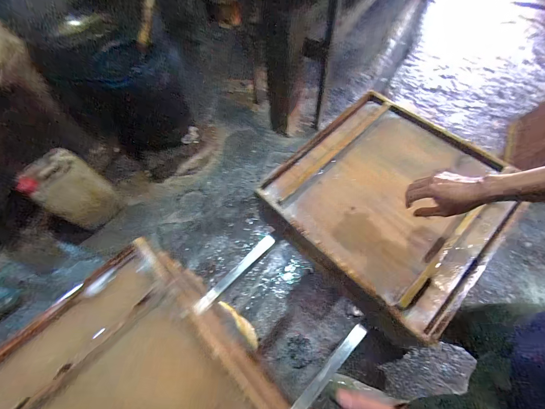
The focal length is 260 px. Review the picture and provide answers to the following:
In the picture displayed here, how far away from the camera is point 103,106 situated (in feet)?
4.855

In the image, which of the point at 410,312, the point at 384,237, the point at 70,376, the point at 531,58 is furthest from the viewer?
the point at 531,58

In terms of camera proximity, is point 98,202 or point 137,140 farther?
point 137,140

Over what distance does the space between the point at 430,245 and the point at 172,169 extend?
58.47 inches

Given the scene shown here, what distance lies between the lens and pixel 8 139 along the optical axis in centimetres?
127.3

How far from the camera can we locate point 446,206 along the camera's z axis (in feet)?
1.617

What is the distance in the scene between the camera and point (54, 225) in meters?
1.461

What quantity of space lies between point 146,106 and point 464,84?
218.4 cm

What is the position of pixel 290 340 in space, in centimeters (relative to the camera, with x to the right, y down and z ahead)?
(8.1, 60.7, 115.2)

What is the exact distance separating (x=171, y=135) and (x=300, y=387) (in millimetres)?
1497

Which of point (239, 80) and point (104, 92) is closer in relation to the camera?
point (104, 92)

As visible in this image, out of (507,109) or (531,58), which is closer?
(507,109)

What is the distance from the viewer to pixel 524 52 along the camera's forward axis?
1.879 m

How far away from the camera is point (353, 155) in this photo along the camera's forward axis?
76.9cm

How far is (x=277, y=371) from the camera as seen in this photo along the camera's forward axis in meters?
1.117

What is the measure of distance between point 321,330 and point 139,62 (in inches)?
67.51

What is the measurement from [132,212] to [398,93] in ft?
6.526

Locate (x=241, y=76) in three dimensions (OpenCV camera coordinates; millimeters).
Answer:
(-221, -904, 1822)

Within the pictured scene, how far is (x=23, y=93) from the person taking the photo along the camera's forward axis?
1199 mm

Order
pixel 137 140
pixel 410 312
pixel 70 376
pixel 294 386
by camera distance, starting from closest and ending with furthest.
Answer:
pixel 70 376 → pixel 410 312 → pixel 294 386 → pixel 137 140

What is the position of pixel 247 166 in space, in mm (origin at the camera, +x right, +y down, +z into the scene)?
(-164, -247, 1674)

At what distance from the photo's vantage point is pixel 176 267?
4.590 feet

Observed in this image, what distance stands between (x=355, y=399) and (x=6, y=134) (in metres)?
1.783
